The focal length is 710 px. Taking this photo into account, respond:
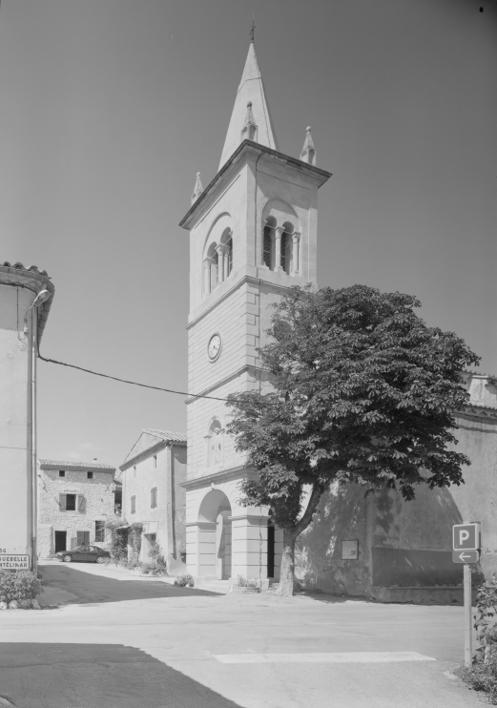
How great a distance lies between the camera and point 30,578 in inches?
657

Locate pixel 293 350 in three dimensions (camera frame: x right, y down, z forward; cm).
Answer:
(140, -11, 2207)

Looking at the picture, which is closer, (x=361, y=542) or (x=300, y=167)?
(x=361, y=542)

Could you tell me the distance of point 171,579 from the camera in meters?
31.6

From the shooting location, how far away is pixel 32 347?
1798cm

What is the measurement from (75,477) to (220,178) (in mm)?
29679

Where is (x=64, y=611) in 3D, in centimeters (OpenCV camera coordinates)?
(-428, 597, 1649)

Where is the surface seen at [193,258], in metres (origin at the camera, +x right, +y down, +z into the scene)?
(-2.54, -4.40, 32.49)

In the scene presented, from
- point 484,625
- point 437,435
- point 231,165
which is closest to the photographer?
point 484,625

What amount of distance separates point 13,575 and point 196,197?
2092 cm

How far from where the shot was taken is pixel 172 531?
36.8m

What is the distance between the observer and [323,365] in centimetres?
2012

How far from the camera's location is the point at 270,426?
65.8 feet

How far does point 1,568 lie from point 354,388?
978 centimetres

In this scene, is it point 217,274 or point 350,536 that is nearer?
point 350,536

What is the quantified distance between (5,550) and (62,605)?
2.42 metres

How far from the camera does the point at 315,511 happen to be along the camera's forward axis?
885 inches

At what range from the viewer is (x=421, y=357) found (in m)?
19.3

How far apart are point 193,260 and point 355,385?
51.8 feet

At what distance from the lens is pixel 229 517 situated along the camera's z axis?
25.7 meters

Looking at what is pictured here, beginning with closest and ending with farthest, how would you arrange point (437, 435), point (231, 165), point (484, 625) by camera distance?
point (484, 625)
point (437, 435)
point (231, 165)

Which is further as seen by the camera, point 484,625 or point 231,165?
point 231,165

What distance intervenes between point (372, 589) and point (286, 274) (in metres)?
12.7
